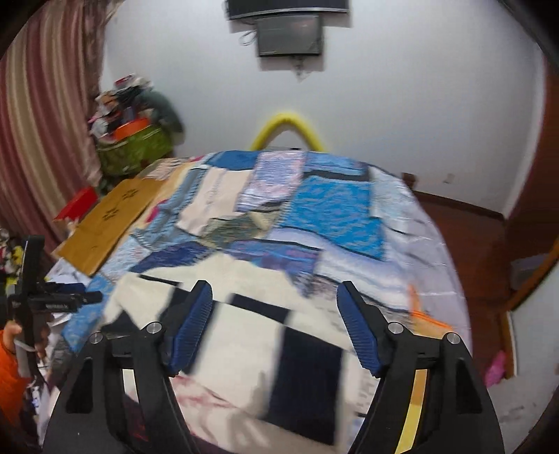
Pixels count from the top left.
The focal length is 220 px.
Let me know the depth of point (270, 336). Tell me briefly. Depth: 0.27 m.
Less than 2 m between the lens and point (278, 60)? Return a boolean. True
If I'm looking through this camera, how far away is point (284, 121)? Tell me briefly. Estimated at 1.32 m.
